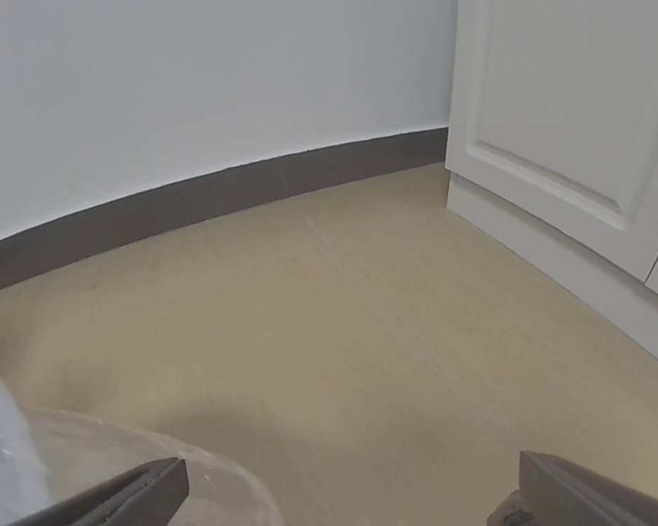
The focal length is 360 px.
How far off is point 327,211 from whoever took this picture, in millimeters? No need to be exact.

roughly 714 mm

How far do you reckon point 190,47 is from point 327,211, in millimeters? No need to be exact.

roughly 390 mm

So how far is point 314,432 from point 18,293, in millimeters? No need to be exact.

roughly 612 mm

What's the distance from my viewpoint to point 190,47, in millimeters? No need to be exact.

roughly 538 mm

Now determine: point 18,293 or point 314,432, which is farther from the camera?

point 18,293

